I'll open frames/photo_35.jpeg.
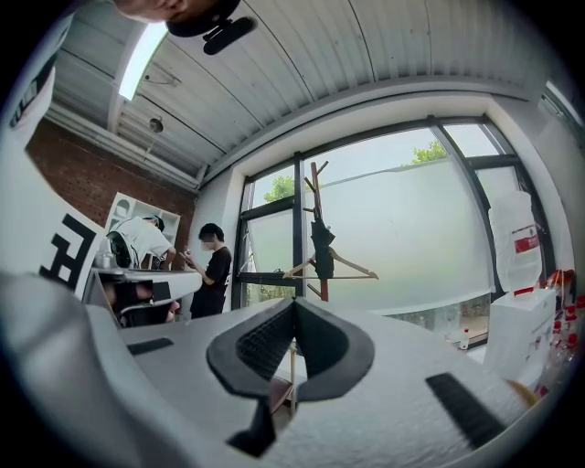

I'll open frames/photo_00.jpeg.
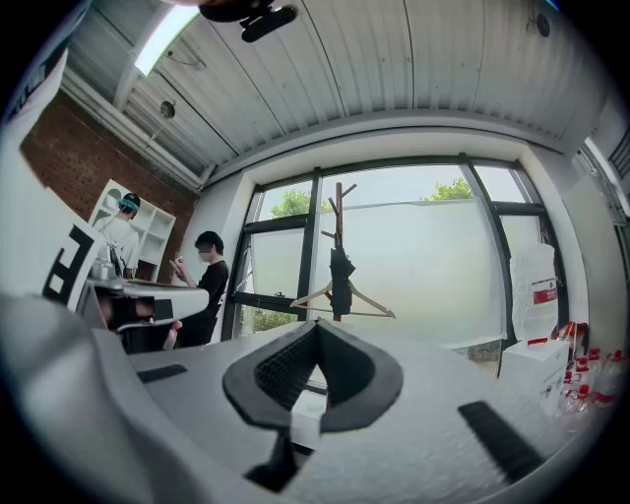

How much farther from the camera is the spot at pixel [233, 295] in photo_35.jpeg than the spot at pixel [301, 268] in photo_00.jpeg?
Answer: 27.7cm
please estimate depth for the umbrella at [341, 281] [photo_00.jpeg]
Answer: approx. 51.0cm
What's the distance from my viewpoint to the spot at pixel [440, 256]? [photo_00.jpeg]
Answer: approx. 96.0cm
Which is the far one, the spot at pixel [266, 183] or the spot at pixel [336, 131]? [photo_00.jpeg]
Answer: the spot at pixel [266, 183]
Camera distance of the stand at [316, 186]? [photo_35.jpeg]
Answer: approx. 68.9cm
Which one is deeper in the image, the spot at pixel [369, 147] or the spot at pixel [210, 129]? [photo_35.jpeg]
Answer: the spot at pixel [210, 129]
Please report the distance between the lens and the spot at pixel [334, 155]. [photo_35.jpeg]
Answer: approx. 146.2cm
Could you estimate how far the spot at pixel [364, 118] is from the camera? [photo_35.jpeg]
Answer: approx. 110.0cm
